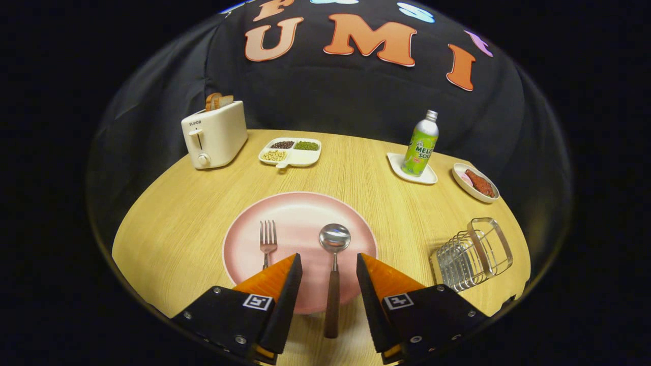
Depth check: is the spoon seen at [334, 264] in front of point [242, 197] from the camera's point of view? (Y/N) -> Y
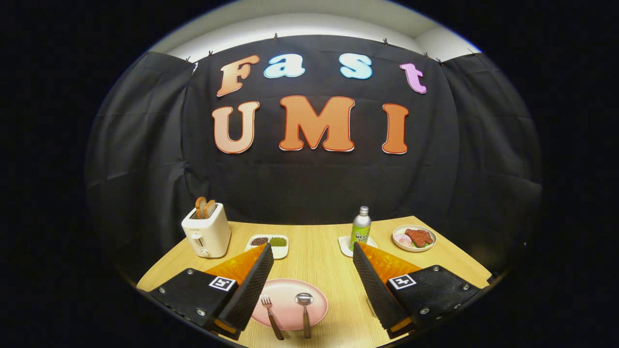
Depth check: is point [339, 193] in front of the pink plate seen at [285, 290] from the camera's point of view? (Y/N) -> N
